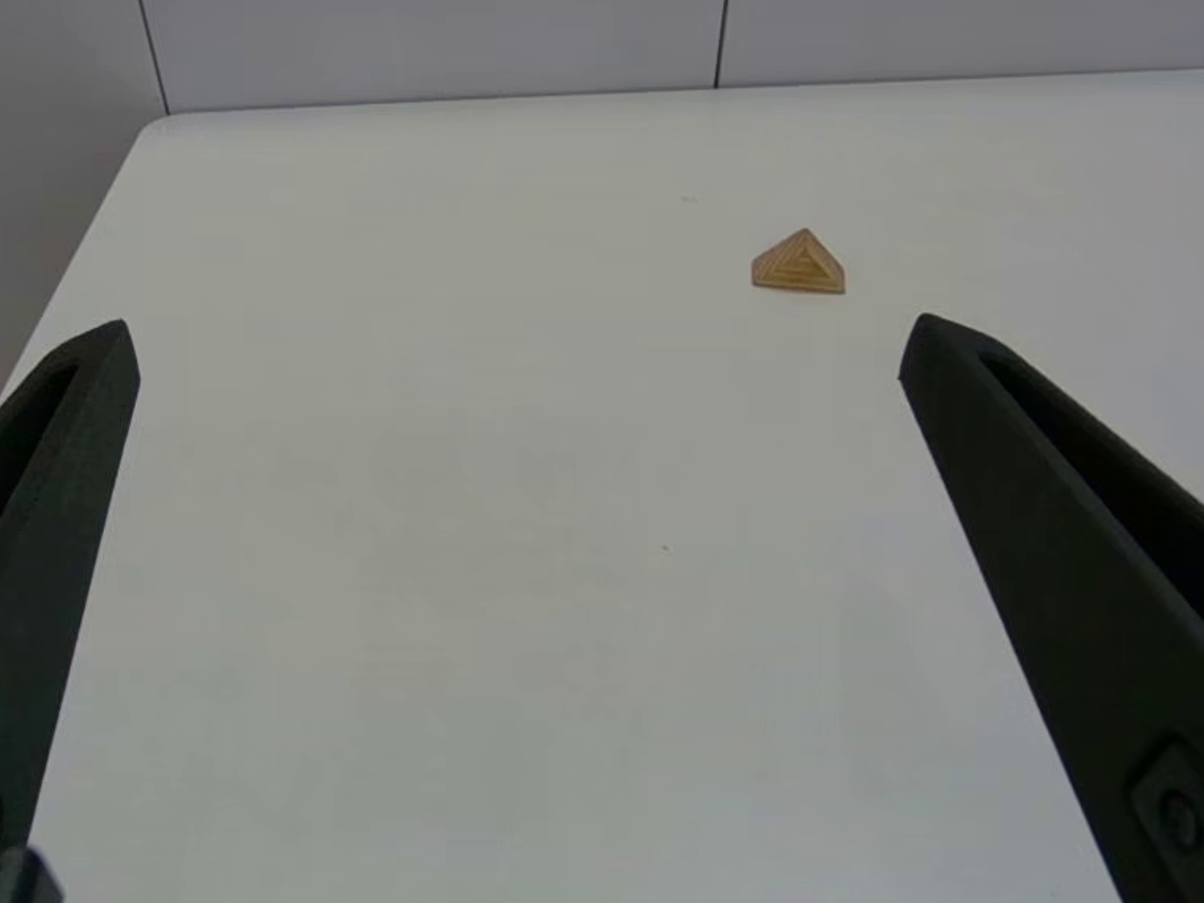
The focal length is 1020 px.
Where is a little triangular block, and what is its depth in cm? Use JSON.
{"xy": [793, 267], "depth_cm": 53.7}
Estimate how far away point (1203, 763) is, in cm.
7.3
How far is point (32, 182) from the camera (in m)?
0.78
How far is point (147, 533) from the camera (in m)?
0.43
